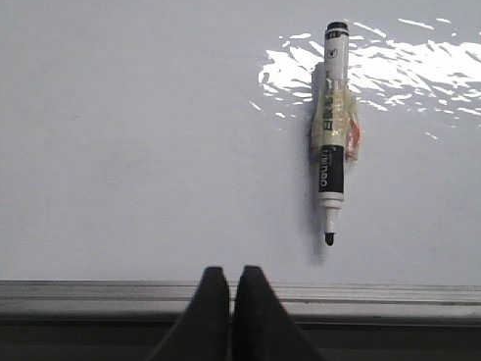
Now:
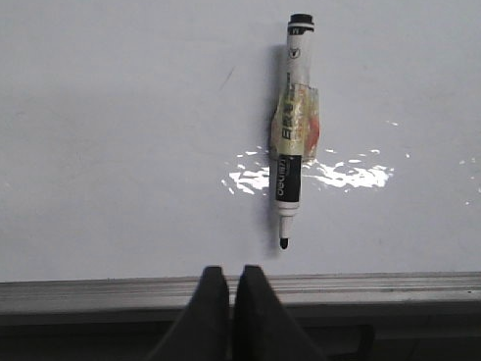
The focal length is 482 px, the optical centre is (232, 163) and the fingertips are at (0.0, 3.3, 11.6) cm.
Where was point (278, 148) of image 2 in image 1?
[320, 141]
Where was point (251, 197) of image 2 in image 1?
[293, 199]
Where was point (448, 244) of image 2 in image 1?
out of view
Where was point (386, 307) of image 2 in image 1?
[448, 325]
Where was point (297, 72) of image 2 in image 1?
[335, 69]
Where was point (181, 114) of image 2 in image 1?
[225, 119]
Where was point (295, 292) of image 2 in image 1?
[343, 302]
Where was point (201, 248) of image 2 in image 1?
[239, 250]
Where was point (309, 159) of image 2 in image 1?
[351, 157]
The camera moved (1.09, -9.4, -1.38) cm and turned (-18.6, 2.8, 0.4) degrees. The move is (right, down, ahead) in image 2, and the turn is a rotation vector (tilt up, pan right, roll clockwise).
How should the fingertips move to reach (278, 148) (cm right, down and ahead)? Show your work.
Same point in image 1: (320, 141)
Lens distortion: small
Corrected for the turn = (320, 141) rotated by (18.6, -2.8, -0.4) degrees = (300, -24)
Disparity in y = -24 - 148 = -172 px
Pixels from centre = -24 - 163 = -187 px
Depth = (focal length * move down - pixels from centre * move ahead) / disparity = (482 * (-9.4) - (-187) * (-1.38)) / (-172) = (-4530.8 - 258.06) / (-172) = -4788.86 / (-172) = 27.8 cm
Right of the camera = (x - centre x) * depth / focal length = (278 - 232) * 27.8 / 482 = 2.7 cm
Down from the camera = (y - centre y) * depth / focal length = (148 - 163) * 27.8 / 482 = -0.9 cm
Offset = (right, down, depth) - fingertips = (2.7, -0.9, 27.8) - (0.0, 3.3, 11.6) = (2.7, -4.2, 16.2) cm
If I closed now, would that point be between the fingertips? no
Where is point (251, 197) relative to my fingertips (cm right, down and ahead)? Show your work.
Same point in image 1: (293, 199)
Lens distortion: small
Corrected for the turn = (293, 199) rotated by (18.6, -2.8, -0.4) degrees = (270, 40)
Disparity in y = 40 - 197 = -157 px
Pixels from centre = 40 - 163 = -123 px
Depth = (focal length * move down - pixels from centre * move ahead) / disparity = (482 * (-9.4) - (-123) * (-1.38)) / (-157) = (-4530.8 - 169.74) / (-157) = -4700.54 / (-157) = 29.9 cm
Right of the camera = (x - centre x) * depth / focal length = (251 - 232) * 29.9 / 482 = 1.2 cm
Down from the camera = (y - centre y) * depth / focal length = (197 - 163) * 29.9 / 482 = 2.1 cm
Offset = (right, down, depth) - fingertips = (1.2, 2.1, 29.9) - (0.0, 3.3, 11.6) = (1.2, -1.2, 18.3) cm
If I closed now, would that point be between the fingertips? no
